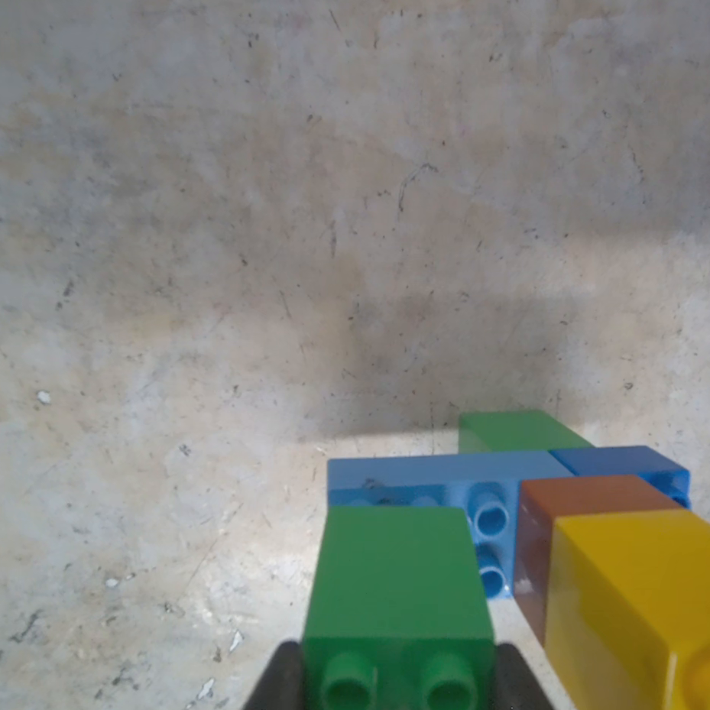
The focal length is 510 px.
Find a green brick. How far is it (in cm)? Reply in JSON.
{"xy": [397, 627], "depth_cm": 7.6}
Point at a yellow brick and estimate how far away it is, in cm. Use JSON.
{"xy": [688, 643], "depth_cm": 7.0}
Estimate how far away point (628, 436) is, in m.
0.193
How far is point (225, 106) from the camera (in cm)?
15.3
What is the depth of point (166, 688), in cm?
18.8
